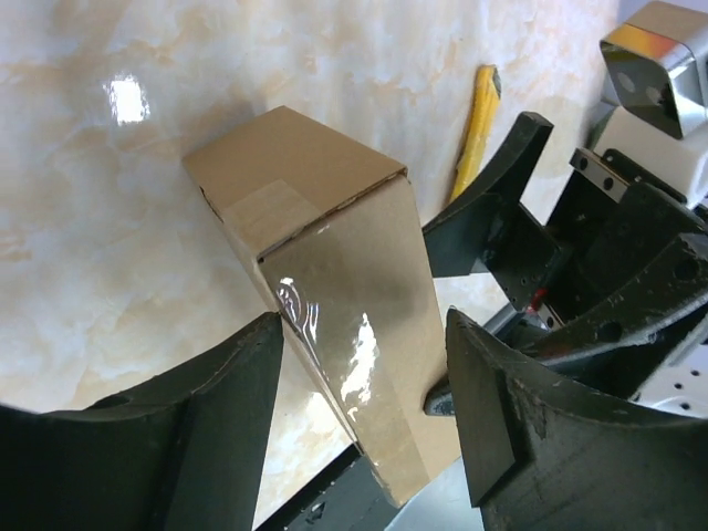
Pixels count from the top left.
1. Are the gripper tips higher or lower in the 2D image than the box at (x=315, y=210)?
Lower.
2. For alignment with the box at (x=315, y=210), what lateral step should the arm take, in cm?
1.4 cm to the left.
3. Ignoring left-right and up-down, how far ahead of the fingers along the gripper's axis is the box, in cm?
1.0 cm.
